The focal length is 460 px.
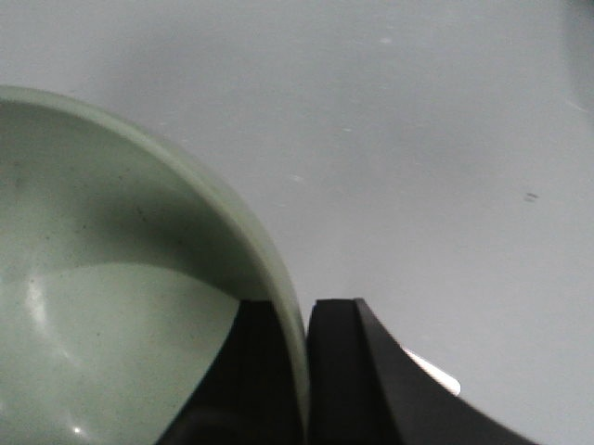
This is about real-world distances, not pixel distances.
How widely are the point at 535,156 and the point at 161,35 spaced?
202 millimetres

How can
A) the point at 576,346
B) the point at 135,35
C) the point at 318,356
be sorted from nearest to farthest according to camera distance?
the point at 318,356, the point at 576,346, the point at 135,35

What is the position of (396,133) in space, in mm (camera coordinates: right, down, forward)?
(52, -40, 233)

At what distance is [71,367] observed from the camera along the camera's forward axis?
0.509ft

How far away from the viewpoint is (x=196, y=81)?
248mm

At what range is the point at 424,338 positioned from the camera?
233 millimetres

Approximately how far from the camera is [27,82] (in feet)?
0.862

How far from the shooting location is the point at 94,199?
0.150m

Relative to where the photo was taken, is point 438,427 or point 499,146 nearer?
point 438,427

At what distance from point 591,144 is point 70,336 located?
0.781 feet

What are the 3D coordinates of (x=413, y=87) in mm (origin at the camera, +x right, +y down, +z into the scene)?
(60, -62, 231)

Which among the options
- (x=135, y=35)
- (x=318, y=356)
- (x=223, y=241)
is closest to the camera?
(x=318, y=356)

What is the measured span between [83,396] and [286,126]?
0.153 metres

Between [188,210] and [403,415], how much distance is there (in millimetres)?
98

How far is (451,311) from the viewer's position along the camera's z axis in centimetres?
23.1

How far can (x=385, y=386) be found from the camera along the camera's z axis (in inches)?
3.15

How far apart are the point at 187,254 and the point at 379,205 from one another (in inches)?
4.50

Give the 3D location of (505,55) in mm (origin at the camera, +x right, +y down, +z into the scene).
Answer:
(103, -76, 224)

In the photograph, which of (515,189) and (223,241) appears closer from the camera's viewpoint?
(223,241)

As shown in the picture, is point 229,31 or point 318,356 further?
point 229,31

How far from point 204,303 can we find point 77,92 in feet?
0.554

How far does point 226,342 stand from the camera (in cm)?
9.7

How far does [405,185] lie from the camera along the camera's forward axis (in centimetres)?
23.2
